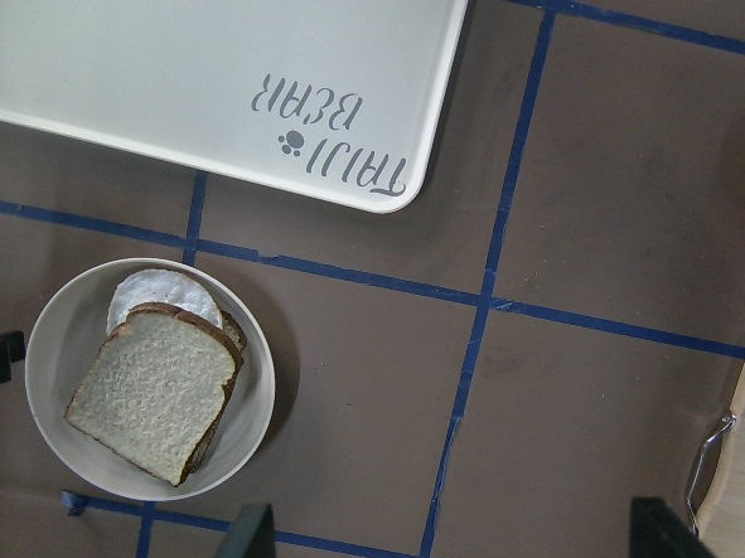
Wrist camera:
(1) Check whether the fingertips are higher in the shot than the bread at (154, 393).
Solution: No
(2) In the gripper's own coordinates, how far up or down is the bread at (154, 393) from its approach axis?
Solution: Down: 4.6 cm
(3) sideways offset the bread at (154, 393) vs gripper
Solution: Left: 20.8 cm
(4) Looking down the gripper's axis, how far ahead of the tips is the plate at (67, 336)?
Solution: 32.1 cm
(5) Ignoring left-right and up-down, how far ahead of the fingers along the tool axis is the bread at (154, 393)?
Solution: 29.3 cm
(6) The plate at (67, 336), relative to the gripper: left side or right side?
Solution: Left
